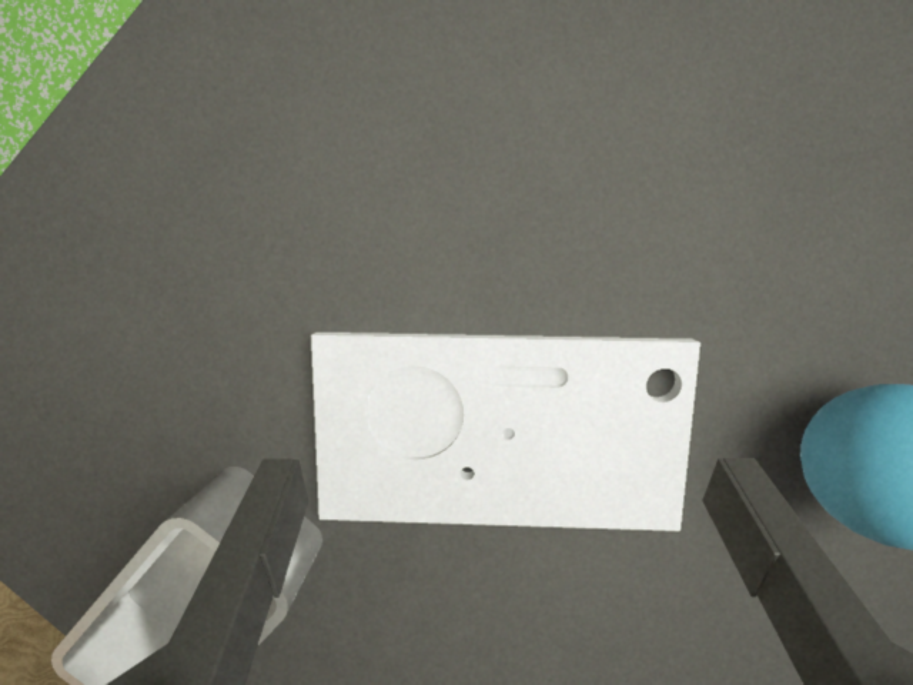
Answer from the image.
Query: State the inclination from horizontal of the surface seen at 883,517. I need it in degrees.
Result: 49 deg
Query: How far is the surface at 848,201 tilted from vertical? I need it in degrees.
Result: 90 deg
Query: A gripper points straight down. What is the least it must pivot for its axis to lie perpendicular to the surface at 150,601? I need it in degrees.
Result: 0 deg
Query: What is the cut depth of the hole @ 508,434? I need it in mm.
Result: 4 millimeters
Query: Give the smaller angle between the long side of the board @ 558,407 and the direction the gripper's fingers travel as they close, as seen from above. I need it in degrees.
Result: 1 deg
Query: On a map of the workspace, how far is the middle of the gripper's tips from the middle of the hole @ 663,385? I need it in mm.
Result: 74 millimeters
